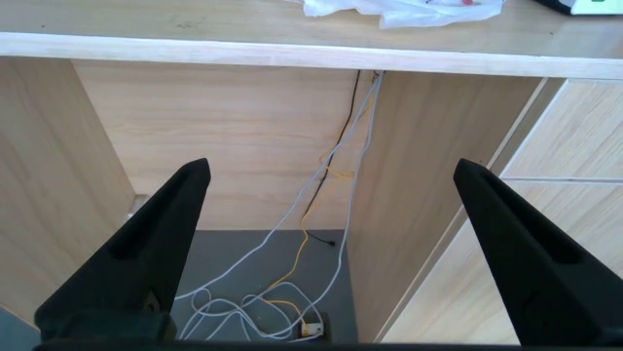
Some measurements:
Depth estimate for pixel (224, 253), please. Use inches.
44.8 inches.
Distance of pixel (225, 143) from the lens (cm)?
90.7 centimetres.
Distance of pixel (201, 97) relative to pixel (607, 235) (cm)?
88.0 centimetres.
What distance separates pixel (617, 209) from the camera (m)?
0.490 metres.
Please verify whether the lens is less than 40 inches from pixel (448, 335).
Yes.
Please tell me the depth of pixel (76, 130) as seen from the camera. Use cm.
75.0 centimetres.
